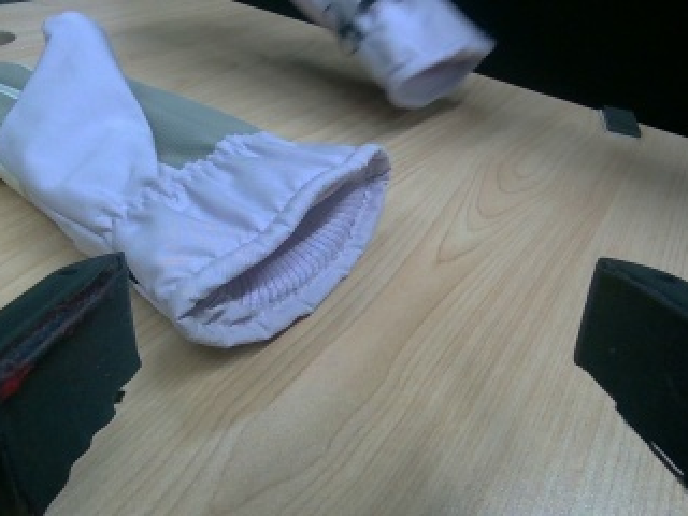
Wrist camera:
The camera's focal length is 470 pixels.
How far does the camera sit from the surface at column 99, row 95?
About 0.190 m.
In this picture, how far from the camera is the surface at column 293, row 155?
About 0.176 m.
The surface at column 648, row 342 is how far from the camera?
About 0.077 m.
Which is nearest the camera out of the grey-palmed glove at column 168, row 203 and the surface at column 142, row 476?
The surface at column 142, row 476.
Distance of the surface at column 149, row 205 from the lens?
About 0.154 m.
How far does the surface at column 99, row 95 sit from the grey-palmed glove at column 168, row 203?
About 0.074 m.
